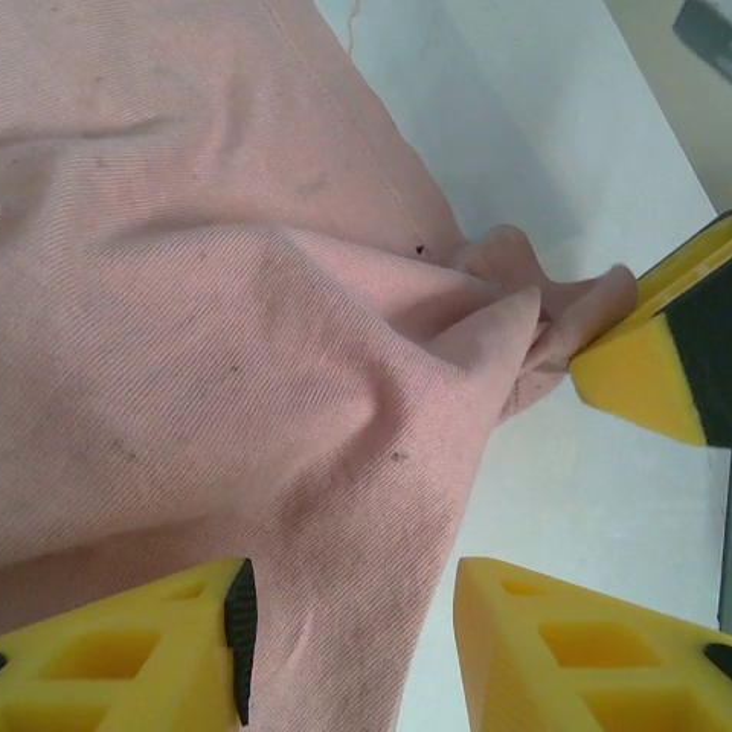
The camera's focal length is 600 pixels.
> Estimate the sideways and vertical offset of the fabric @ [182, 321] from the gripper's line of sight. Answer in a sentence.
To center the fabric on the tool axis, the gripper moves 3.6 centimeters left and 2.6 centimeters up.
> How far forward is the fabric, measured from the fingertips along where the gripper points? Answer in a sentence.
The fabric lies ahead of the gripper tips, along the gripper axis, by 4.7 centimeters.
